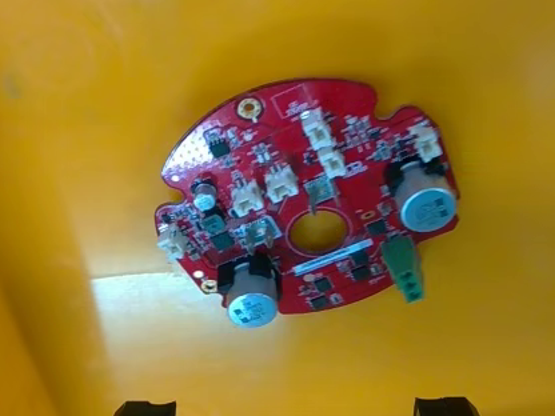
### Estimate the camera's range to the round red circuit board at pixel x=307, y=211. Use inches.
Its depth is about 6.5 inches.

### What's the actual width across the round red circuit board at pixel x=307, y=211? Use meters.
About 0.093 meters across.

